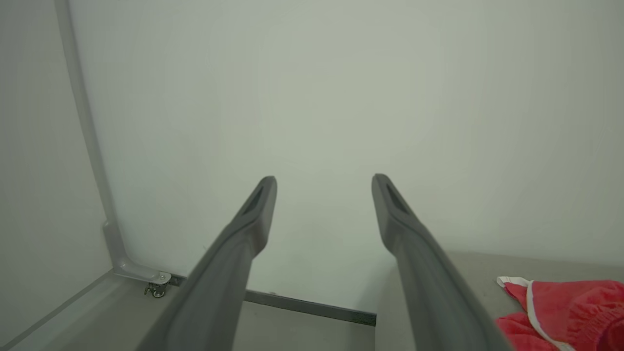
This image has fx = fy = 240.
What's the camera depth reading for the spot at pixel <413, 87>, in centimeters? Roughly 45.1cm
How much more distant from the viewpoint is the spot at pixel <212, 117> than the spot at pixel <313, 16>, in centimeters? Roughly 11.9cm
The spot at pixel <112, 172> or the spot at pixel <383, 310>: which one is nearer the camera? The spot at pixel <383, 310>
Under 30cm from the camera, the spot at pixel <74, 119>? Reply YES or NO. NO
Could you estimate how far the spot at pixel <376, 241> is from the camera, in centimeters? Roughly 57.4cm
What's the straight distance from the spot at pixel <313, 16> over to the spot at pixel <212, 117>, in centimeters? Roughly 30.9cm
